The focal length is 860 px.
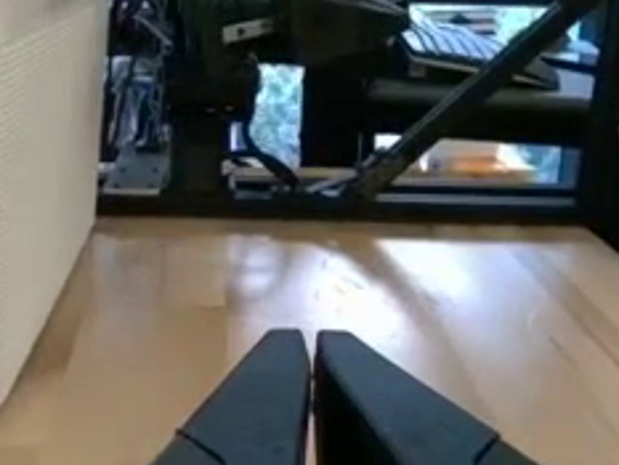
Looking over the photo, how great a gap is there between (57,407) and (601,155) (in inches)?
22.26

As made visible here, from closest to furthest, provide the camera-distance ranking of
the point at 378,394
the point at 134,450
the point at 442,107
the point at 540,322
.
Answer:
the point at 378,394 → the point at 134,450 → the point at 540,322 → the point at 442,107

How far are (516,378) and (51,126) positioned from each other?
313mm

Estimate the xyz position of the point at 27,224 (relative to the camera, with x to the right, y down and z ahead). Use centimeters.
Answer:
(-15.4, -0.4, 45.5)

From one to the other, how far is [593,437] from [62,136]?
1.143 feet

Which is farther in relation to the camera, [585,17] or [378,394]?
[585,17]

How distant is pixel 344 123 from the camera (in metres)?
1.07

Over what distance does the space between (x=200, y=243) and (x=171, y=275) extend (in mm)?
79

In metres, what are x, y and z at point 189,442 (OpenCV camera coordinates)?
(-0.010, 0.018, 0.074)

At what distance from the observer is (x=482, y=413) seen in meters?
0.49

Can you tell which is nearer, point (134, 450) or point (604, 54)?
point (134, 450)

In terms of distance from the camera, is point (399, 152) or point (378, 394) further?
point (399, 152)

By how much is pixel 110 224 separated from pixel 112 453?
1.139ft

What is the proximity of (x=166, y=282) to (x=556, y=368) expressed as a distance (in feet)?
0.89

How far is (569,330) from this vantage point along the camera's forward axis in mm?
606

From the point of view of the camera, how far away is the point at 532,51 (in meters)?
0.78

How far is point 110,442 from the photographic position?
0.43 m

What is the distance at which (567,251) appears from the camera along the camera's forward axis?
0.77 metres

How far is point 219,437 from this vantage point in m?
0.07

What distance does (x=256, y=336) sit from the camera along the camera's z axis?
0.56 metres

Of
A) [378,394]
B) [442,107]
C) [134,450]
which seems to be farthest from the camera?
[442,107]

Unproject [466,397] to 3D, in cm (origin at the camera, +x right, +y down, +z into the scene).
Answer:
(8.8, 9.4, 50.8)

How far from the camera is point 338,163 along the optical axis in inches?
42.95
